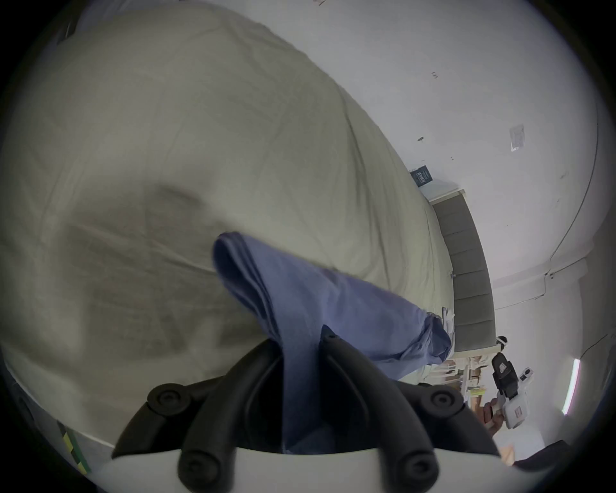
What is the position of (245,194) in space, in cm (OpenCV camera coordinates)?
(-6.1, -5.1, 16.6)

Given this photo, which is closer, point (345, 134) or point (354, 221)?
point (354, 221)

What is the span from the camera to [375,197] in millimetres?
387

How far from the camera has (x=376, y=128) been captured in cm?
74.9

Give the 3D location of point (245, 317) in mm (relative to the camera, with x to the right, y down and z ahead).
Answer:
(-51, 58, 137)

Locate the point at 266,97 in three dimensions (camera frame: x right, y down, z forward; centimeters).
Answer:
(-6.7, -24.1, 22.4)

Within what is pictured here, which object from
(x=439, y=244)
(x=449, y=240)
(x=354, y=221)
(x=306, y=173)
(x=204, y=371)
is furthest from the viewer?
(x=449, y=240)

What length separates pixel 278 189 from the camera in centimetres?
19.6

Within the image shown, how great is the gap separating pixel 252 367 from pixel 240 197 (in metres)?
0.144

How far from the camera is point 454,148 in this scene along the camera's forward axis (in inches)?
33.19

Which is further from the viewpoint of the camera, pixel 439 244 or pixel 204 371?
pixel 439 244

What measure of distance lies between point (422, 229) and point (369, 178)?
46.1 centimetres

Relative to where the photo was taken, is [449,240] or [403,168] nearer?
[403,168]

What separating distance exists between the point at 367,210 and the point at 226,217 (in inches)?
10.58

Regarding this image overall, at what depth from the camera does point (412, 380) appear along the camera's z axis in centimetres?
35.4

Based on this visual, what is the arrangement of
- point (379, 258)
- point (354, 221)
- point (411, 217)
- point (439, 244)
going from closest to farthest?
point (354, 221), point (379, 258), point (411, 217), point (439, 244)

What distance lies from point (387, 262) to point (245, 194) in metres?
0.295

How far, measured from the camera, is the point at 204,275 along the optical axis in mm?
124

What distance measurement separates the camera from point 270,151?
0.665ft

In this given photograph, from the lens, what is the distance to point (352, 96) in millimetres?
736

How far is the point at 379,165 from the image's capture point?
49.4 cm

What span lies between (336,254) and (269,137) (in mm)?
178

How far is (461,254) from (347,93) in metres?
1.179
